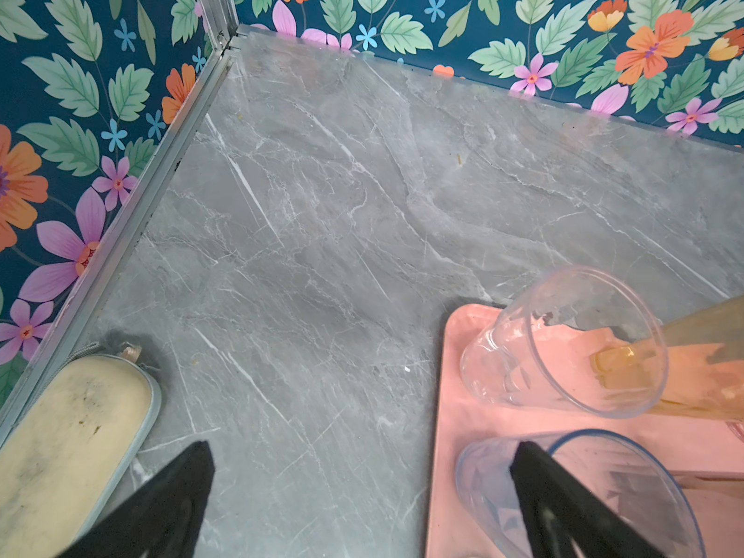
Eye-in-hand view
Going 5 centimeters along the direction the fingers point: short of the beige oblong dish near <49, 435> still?
yes

Before grasping the beige oblong dish near <49, 435>, does the gripper need to go left?
yes

